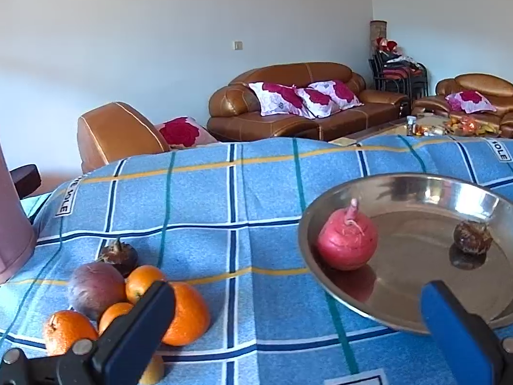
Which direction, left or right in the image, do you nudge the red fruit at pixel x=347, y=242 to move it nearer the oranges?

Left.

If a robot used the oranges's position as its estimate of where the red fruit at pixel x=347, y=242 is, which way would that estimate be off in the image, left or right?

Left.

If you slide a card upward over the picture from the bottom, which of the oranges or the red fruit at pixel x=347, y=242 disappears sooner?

The oranges.

